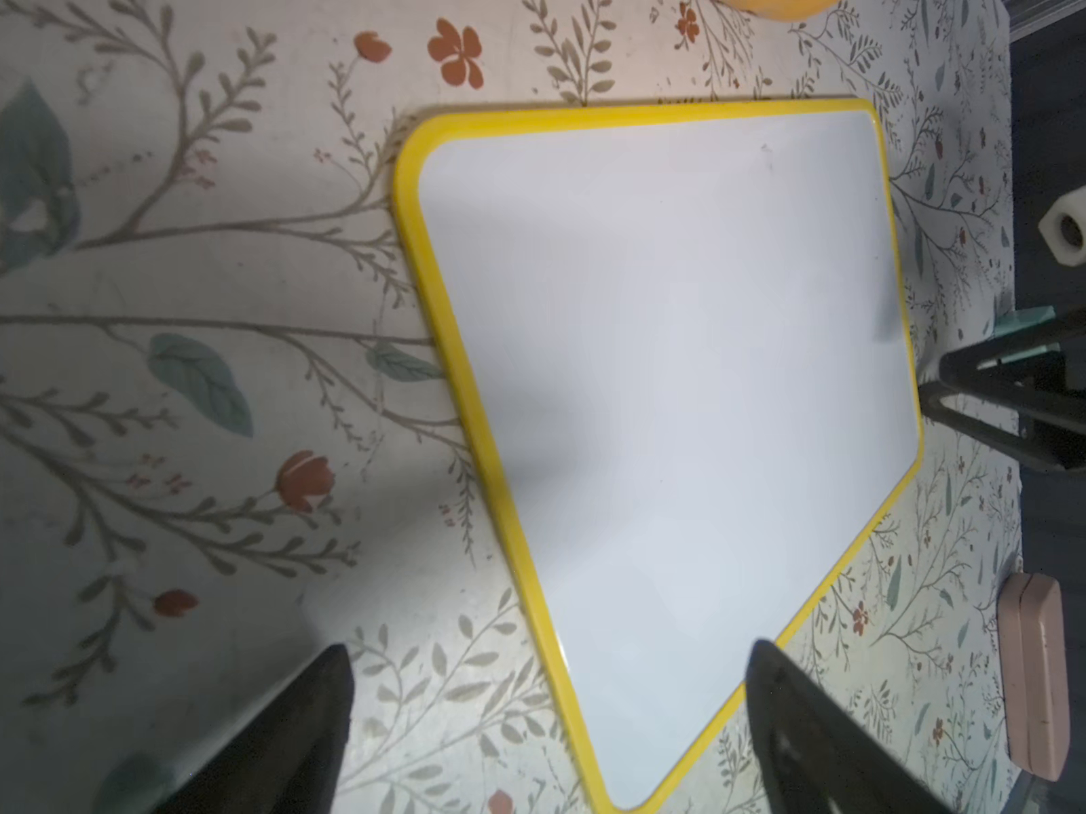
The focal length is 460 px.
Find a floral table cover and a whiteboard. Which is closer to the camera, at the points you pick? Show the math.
Floral table cover: at (191, 498), depth ≈ 9.0 cm
Whiteboard: at (657, 269), depth ≈ 16.4 cm
Depths: 9.0 < 16.4
Closer to the camera: floral table cover
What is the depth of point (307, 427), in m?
0.10
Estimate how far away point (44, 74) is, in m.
0.08
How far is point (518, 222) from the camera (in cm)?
13.2
